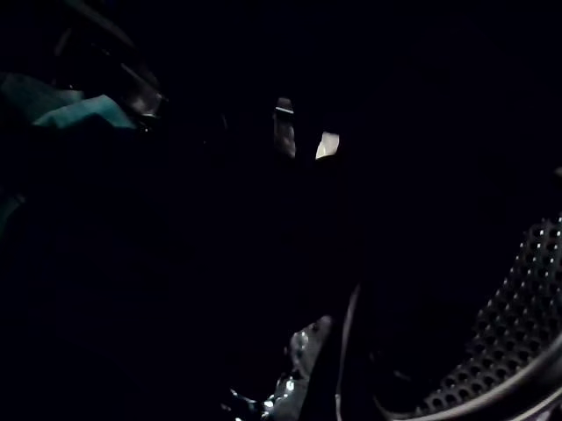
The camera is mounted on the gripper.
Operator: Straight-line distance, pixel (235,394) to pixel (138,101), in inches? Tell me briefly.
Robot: It's about 4.4 inches.
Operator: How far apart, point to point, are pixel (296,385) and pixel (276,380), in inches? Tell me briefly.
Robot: Approximately 1.1 inches.
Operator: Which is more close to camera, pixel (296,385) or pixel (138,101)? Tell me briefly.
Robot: I'd say pixel (296,385).
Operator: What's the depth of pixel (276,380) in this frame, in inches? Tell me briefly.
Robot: Pixel (276,380) sits about 3.8 inches away.
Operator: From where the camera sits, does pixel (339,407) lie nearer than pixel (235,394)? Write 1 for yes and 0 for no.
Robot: 1
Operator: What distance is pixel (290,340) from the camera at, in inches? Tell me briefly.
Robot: Maybe 3.9 inches.
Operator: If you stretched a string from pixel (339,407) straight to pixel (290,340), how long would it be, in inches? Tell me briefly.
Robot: Around 1.2 inches.
